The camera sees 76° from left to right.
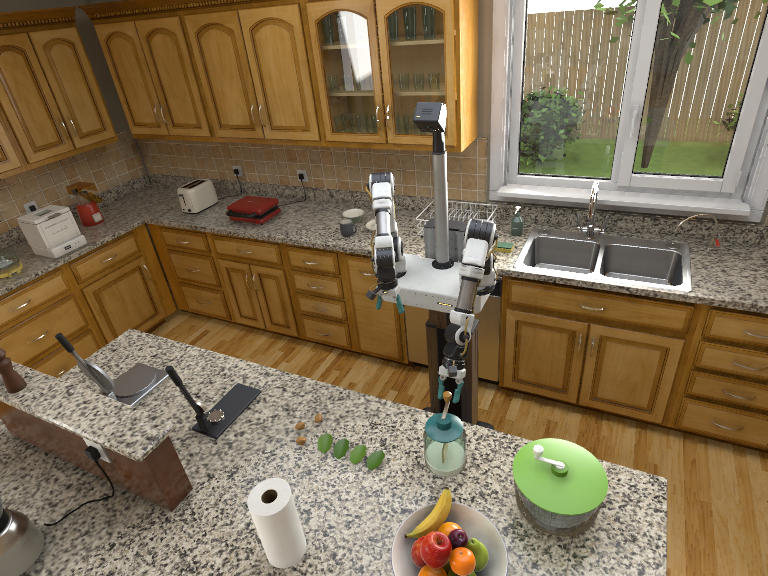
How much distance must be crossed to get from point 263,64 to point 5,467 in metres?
2.392

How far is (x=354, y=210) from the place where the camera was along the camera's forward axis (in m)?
3.331

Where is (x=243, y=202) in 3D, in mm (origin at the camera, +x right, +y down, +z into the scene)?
(-988, -601, 3468)

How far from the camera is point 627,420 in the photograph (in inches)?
110.67

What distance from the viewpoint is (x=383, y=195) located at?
5.461ft

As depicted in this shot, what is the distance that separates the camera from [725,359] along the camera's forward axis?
231.0 centimetres

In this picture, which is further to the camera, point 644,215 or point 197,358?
point 644,215

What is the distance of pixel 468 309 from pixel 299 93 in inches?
80.88

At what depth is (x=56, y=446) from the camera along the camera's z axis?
169.1cm

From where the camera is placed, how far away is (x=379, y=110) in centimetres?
276.8

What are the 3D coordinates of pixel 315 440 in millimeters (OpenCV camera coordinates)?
(-237, 527, 1704)

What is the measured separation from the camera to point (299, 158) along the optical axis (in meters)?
3.575

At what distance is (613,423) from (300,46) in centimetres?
277.6

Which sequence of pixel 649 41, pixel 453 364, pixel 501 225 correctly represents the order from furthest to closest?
pixel 501 225
pixel 649 41
pixel 453 364

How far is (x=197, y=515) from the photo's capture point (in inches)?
58.85

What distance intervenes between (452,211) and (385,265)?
1.676 meters

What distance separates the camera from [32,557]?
1.395 metres

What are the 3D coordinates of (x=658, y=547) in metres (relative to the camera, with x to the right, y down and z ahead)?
(0.716, 0.677, 1.287)

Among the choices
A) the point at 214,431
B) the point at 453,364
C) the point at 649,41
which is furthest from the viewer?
the point at 649,41

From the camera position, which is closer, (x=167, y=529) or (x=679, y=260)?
(x=167, y=529)

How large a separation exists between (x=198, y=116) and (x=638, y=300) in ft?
9.735

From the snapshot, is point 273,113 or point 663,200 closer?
point 663,200

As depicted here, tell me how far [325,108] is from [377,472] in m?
2.150
